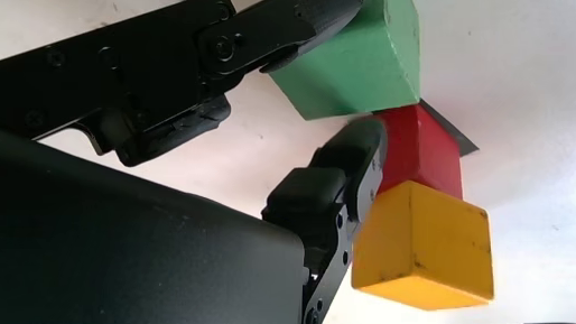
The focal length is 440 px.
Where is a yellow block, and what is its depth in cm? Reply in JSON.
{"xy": [423, 249], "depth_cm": 19.7}
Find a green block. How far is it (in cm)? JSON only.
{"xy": [363, 70], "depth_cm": 15.4}
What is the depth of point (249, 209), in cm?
40.7
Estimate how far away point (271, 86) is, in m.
0.252
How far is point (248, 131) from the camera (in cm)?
29.7
